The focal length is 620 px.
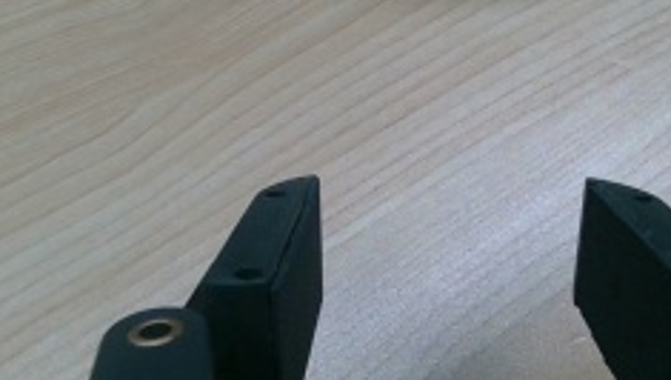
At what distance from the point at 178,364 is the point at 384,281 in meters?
0.083

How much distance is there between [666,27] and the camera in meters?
0.173

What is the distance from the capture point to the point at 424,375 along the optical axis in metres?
0.128

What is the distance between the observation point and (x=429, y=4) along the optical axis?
0.196m

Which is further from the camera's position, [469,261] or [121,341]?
[469,261]

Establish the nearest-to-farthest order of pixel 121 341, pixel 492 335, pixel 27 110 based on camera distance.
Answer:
pixel 121 341
pixel 492 335
pixel 27 110

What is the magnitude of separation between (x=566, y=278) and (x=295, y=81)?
0.317 feet

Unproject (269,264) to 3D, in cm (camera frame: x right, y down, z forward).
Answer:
(-0.8, 0.9, 7.6)

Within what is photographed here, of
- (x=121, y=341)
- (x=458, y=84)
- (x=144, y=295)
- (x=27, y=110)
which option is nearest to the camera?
(x=121, y=341)

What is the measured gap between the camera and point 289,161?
16.8 centimetres

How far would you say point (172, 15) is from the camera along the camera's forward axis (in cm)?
21.4

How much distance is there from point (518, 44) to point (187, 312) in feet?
0.462

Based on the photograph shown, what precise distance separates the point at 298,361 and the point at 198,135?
107 mm

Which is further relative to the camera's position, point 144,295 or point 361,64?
point 361,64

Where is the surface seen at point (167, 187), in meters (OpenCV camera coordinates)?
(-0.045, -0.001, 0.170)

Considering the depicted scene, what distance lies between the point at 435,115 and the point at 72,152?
104 mm

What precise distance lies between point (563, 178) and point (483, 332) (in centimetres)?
4.6

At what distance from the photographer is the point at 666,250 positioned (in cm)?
7.4

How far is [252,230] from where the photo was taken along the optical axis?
86 mm

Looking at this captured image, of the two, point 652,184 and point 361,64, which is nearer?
point 652,184

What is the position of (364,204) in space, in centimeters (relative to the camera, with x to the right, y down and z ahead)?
(0.7, 0.4, 15.6)

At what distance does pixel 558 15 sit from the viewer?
18.4 cm

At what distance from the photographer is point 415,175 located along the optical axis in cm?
15.8
